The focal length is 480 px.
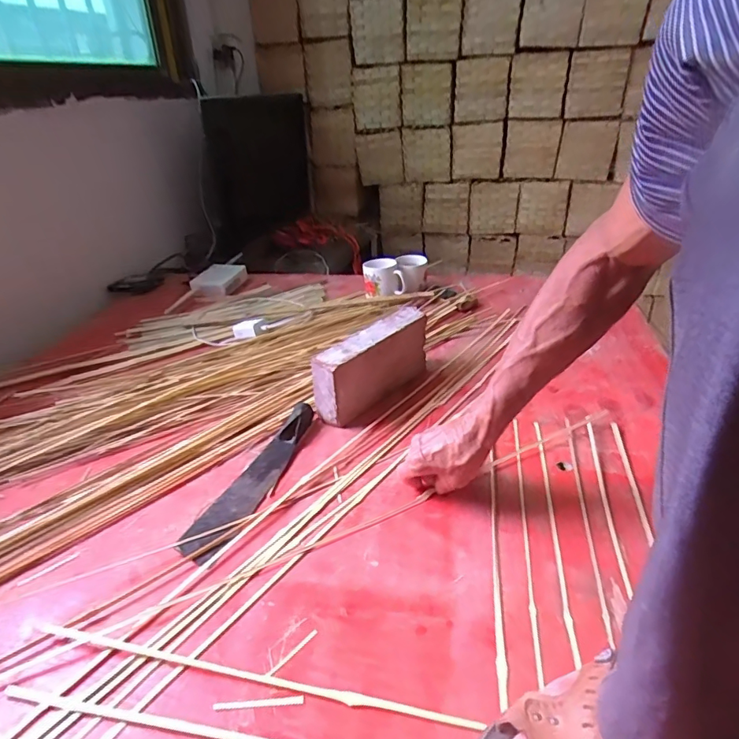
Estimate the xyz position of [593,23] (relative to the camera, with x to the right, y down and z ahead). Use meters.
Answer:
(0.718, -1.109, 1.551)

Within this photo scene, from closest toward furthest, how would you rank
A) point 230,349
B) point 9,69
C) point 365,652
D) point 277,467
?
point 365,652 < point 277,467 < point 230,349 < point 9,69

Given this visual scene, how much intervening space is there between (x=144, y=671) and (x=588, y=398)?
0.690m

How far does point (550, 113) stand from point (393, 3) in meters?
0.657

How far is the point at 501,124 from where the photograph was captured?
5.694ft

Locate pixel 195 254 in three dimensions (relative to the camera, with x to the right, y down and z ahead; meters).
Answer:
(-0.525, -0.349, 1.464)

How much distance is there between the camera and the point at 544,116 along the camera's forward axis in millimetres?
1697

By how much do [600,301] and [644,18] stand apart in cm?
163.8

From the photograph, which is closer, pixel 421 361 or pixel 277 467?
pixel 277 467

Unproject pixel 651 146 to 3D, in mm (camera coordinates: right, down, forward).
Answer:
(160, -127, 275)

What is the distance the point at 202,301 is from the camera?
116.0 centimetres

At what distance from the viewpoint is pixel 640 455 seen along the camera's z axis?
66.7 centimetres

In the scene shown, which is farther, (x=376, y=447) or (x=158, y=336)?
(x=158, y=336)

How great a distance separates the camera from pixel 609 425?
71.2 cm

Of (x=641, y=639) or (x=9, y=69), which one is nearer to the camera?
(x=641, y=639)

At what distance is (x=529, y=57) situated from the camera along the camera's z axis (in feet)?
5.278

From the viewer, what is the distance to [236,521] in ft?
1.916

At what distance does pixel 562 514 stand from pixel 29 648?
0.579 metres

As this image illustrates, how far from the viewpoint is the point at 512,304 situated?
108.8 centimetres

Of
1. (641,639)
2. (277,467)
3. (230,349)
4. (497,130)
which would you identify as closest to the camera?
(641,639)

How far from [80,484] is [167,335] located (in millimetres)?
430

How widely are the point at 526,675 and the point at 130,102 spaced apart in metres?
1.533

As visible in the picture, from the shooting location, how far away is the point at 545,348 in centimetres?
48.3
